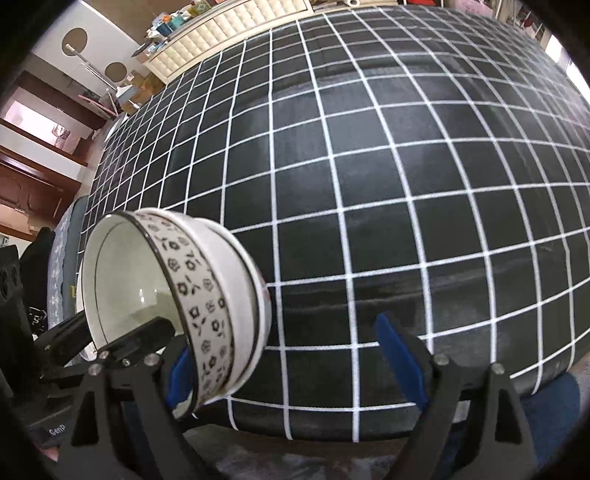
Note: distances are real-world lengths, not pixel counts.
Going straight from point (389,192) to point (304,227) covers 6.4 centimeters.
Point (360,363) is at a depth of 12.6 centimeters.
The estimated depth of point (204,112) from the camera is 23.5 centimeters.
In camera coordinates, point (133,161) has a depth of 28.2 centimeters.
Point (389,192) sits 14.1 centimeters from the camera.
